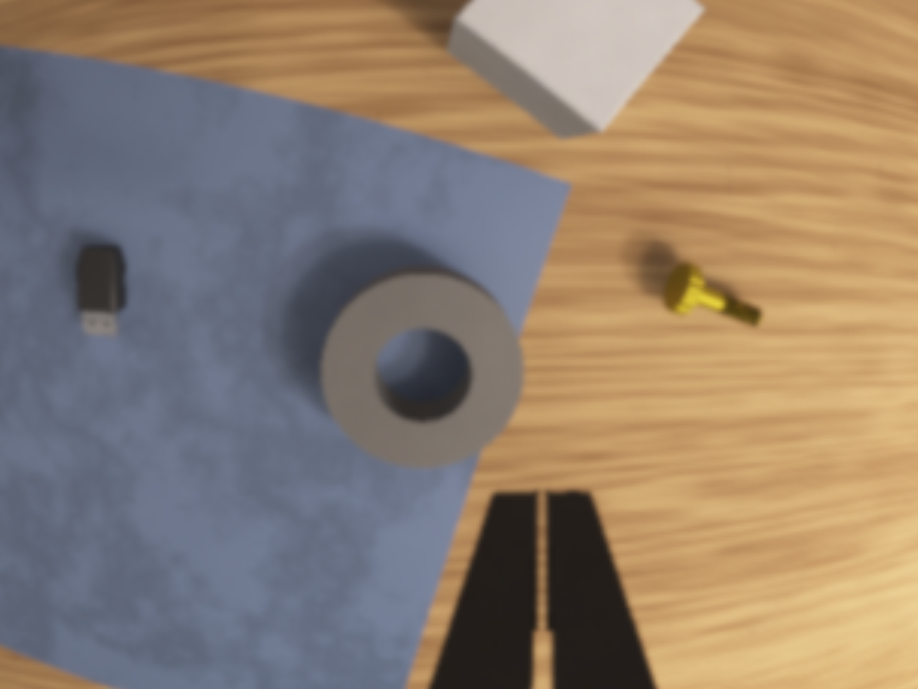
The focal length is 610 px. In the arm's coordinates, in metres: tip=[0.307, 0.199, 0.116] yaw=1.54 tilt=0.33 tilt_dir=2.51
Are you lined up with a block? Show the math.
Block: pixel (572, 22)
Spot straight below the gripper: (485, 352)
Error right in the picture ≈ 0.021 m
Error up in the picture ≈ 0.097 m
Picture right, in the arm's axes = (cos(yaw), sin(yaw)) = (cos(1.54), sin(1.54)) = (0.031, 1.000)
Picture up, in the arm's axes = (-sin(yaw), cos(yaw)) = (-1.000, 0.031)
Move = error right * picture right + error up * picture up = 0.021 * (0.031, 1.000) + 0.097 * (-1.000, 0.031) = (-0.096, 0.024) m
Target = tip + move = (0.307, 0.199) + (-0.096, 0.024) = (0.211, 0.223) m
Distance to move = sqrt((-0.096)^2 + 0.024^2) = 0.099 m
Lined up (within 0.02 m)? 0.099 >= 0.02, so no
